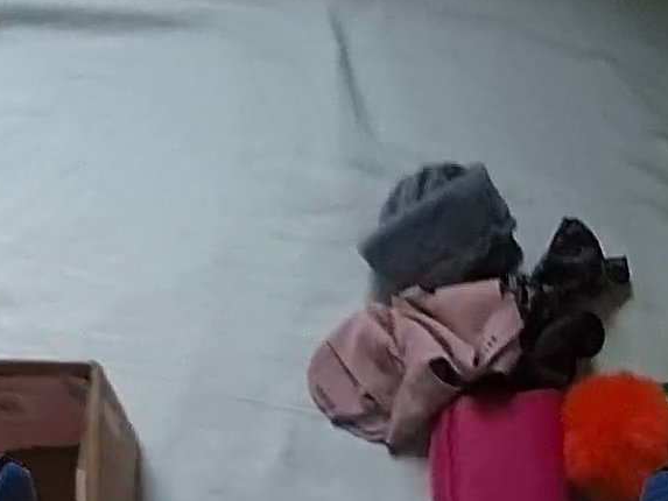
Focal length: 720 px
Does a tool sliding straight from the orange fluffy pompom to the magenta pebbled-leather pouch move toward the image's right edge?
no

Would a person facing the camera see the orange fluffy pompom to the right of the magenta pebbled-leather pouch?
no

